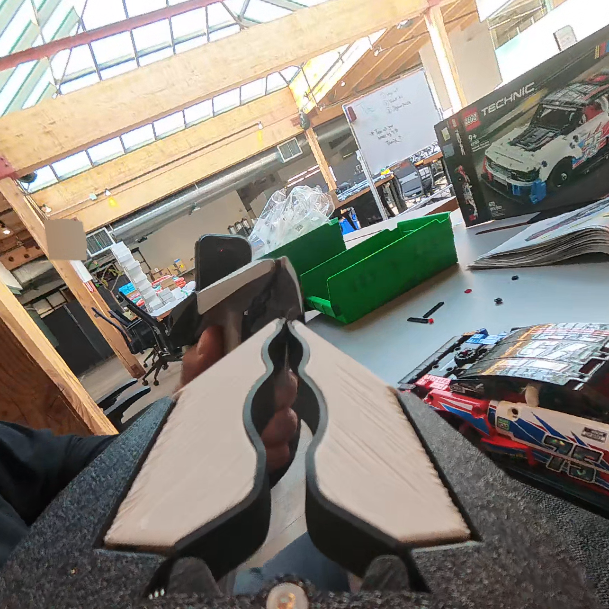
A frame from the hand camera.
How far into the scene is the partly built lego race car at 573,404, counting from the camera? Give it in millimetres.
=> 242 mm.
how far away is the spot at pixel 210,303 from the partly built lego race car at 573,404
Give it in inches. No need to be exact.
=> The distance is about 9 in.
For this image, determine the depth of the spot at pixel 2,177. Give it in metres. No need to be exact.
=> It's roughly 4.72 m from the lens.
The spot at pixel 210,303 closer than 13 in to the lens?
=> yes
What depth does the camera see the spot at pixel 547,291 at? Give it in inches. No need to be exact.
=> About 21 in.
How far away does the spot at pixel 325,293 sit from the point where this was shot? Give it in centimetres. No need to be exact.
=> About 94 cm from the camera.
